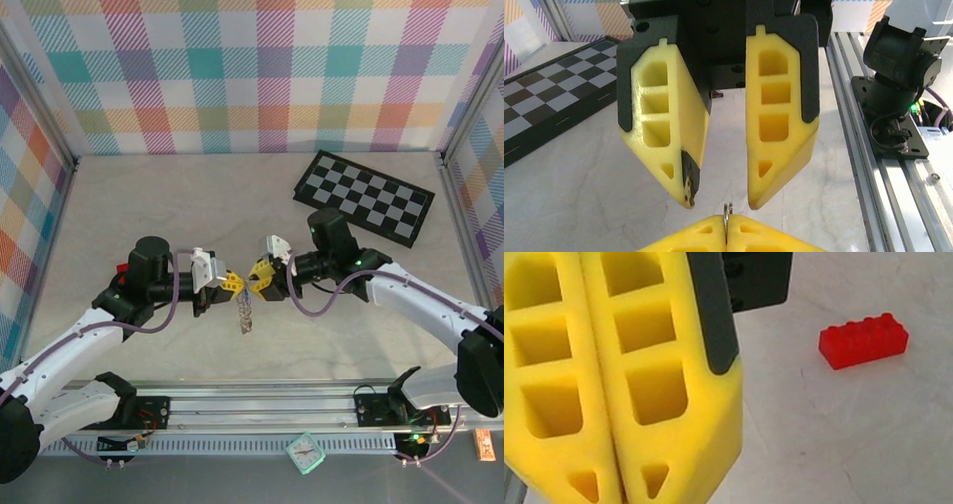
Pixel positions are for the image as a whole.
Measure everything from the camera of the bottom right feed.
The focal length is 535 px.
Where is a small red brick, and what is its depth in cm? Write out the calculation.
Position in the image: (862, 340)
Edges: (819, 351), (906, 330)
Size in pixels = sqrt((906 - 819)^2 + (351 - 330)^2) = 89 px
Physical size: about 7.0 cm
Depth = focal length * physical size / size in pixels = 535 * 7.0 / 89 = 42.1 cm
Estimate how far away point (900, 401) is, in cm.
40.7
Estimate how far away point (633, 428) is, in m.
0.093
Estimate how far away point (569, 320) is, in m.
0.095
